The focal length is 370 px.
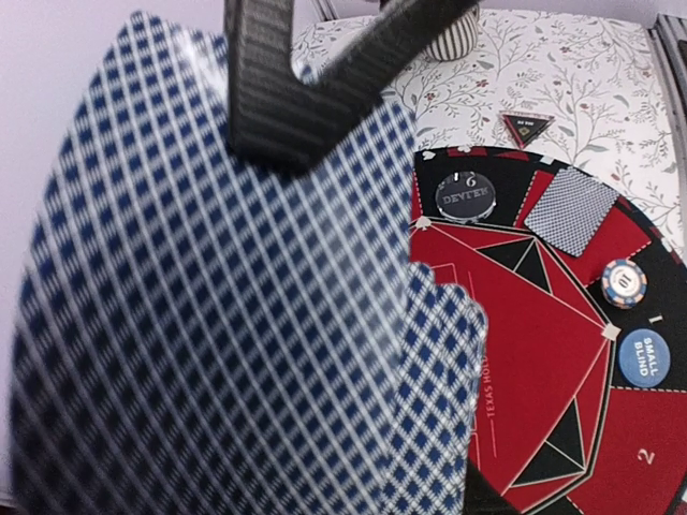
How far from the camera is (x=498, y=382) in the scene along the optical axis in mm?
253

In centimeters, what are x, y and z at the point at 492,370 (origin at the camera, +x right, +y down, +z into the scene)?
(11.8, 9.2, 25.9)

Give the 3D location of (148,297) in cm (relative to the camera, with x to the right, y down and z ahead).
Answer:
(-2.6, 0.6, 4.4)

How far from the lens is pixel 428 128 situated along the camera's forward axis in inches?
16.69

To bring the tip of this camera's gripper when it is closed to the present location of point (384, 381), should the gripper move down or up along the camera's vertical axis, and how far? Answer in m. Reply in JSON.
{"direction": "up", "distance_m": 0.033}

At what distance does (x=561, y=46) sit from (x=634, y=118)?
0.609ft

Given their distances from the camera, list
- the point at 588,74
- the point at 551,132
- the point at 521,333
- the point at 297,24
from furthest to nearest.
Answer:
the point at 297,24 → the point at 588,74 → the point at 551,132 → the point at 521,333

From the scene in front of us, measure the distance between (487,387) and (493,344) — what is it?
3.5cm

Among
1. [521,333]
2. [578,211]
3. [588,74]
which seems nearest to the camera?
[521,333]

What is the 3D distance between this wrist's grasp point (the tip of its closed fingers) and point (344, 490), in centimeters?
4.8

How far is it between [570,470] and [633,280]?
0.506ft

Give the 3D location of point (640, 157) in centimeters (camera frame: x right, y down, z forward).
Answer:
(32.4, -10.4, 29.4)

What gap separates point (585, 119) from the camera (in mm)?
345

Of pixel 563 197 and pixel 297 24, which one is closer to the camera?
pixel 563 197

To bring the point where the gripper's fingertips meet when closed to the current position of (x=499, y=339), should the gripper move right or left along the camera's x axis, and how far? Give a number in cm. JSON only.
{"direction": "right", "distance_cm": 12.7}

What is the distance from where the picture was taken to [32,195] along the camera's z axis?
37.8 cm

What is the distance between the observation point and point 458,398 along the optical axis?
0.178 feet

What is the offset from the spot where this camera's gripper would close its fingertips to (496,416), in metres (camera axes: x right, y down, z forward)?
(0.117, 0.072, 0.146)

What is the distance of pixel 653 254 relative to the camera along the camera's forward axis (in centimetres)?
24.4

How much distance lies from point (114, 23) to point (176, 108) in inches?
22.60

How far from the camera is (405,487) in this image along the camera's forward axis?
5.2cm

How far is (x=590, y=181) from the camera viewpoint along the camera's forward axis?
0.988 feet

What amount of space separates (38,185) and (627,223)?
0.70 meters

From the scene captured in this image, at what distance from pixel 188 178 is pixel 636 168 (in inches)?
16.47

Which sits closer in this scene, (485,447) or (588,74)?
(485,447)

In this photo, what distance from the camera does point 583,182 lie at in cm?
30.3

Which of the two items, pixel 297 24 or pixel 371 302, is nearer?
pixel 371 302
